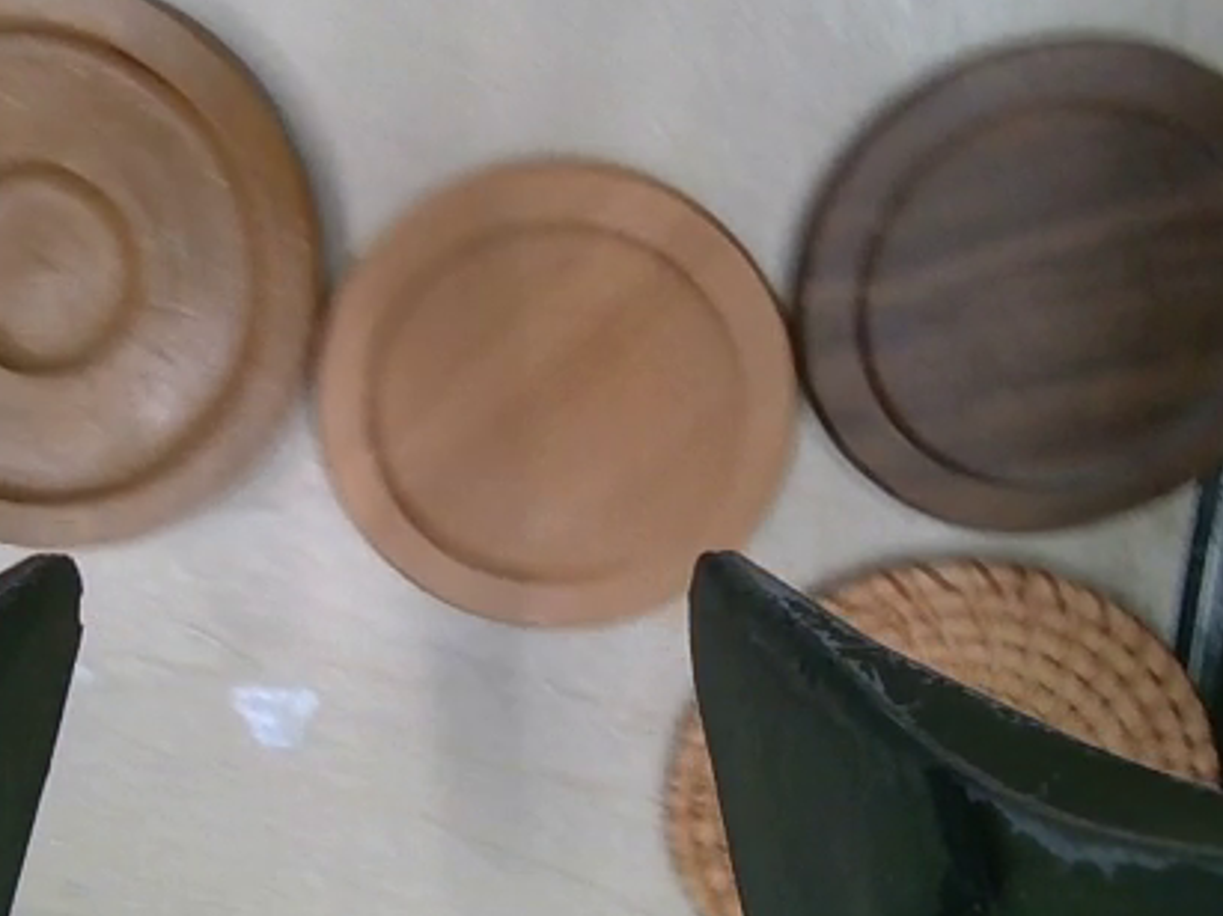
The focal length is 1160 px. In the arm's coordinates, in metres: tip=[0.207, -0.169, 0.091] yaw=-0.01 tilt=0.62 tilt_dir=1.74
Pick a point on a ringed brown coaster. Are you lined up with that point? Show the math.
Ringed brown coaster: pixel (37, 230)
Going straight down, the gripper lands at: (448, 431)
Error right in the image ≈ -0.077 m
Error up in the image ≈ 0.037 m
Image right, in the arm's axes = (cos(yaw), sin(yaw)) = (cos(-0.01), sin(-0.01)) = (1.000, -0.010)
Image up, in the arm's axes = (-sin(yaw), cos(yaw)) = (0.010, 1.000)
Move = error right × image right + error up × image up = -0.077 × (1.000, -0.010) + 0.037 × (0.010, 1.000) = (-0.077, 0.038) m
New position = tip + move = (0.207, -0.169) + (-0.077, 0.038) = (0.130, -0.131) m
Distance to move = √((-0.077)² + 0.038²) = 0.086 m
Lined up (within 0.02 m)? 0.086 ≥ 0.02, so no
